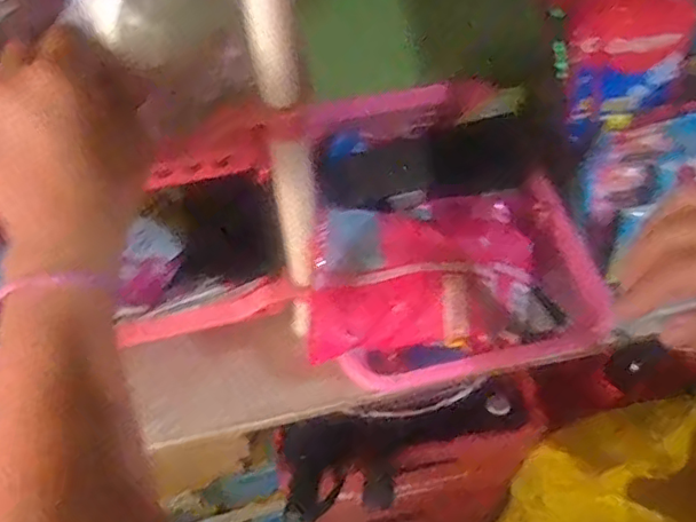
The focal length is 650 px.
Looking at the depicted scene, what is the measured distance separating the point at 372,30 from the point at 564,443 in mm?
486

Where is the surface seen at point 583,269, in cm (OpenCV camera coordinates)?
(19.7, 0.7, 54.4)

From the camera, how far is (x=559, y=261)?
565mm

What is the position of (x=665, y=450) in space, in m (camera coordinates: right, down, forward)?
(0.311, 0.186, 0.636)

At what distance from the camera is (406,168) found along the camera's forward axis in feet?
2.091

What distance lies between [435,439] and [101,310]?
601 mm

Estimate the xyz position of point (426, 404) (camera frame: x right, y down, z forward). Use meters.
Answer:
(0.084, 0.154, 0.692)

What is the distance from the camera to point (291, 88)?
1.137 feet

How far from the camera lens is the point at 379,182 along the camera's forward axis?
641 millimetres

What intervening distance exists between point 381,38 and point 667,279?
1.402 feet

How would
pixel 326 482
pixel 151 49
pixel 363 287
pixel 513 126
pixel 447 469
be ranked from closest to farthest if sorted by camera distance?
pixel 151 49
pixel 363 287
pixel 513 126
pixel 326 482
pixel 447 469

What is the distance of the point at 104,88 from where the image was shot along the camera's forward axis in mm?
303

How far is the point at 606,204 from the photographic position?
555 mm

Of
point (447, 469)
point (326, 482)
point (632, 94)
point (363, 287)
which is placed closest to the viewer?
point (363, 287)

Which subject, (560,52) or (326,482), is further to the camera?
(326,482)

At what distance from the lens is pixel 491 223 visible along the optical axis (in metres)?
0.559

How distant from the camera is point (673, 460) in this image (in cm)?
63.2

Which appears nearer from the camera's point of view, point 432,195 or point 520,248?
point 520,248

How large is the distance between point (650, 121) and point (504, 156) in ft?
0.423

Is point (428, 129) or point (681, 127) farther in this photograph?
point (428, 129)

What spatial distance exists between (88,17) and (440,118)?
368mm

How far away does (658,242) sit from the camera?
322 mm

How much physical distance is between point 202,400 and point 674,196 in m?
0.437
